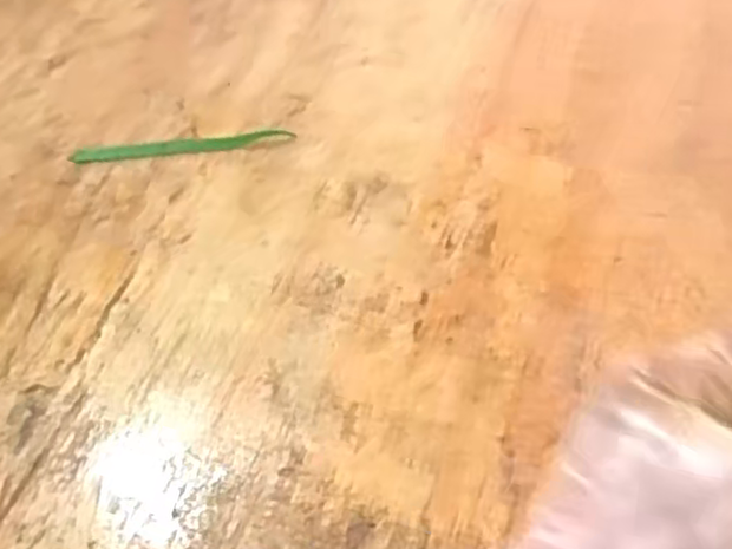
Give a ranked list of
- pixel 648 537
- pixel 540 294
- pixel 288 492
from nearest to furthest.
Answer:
pixel 648 537, pixel 288 492, pixel 540 294

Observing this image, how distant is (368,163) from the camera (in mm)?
369

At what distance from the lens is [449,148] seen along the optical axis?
14.63 inches

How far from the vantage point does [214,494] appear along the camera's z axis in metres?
0.297

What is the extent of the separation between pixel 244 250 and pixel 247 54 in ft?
0.377

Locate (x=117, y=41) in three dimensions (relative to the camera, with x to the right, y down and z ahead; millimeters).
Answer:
(-127, -119, 418)

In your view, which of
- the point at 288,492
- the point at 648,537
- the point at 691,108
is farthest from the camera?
the point at 691,108

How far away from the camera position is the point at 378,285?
33.7cm

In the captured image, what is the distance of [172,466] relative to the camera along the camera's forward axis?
0.300 m

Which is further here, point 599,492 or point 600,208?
point 600,208

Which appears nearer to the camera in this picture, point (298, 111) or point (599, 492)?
point (599, 492)

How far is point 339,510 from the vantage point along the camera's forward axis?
0.292 meters

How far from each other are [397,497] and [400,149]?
0.507 feet

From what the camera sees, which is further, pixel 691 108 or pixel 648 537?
pixel 691 108

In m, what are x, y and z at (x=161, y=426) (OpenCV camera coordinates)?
(-0.077, 0.057, 0.309)

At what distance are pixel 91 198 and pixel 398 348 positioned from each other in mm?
155

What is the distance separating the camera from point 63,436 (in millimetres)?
309

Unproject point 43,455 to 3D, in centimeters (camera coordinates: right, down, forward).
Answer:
(-12.2, 6.8, 30.6)

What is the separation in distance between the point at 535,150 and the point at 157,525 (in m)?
0.217

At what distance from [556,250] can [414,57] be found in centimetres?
12.2

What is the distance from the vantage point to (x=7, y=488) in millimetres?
300

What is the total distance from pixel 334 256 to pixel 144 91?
5.37 inches

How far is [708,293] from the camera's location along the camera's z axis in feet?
1.078
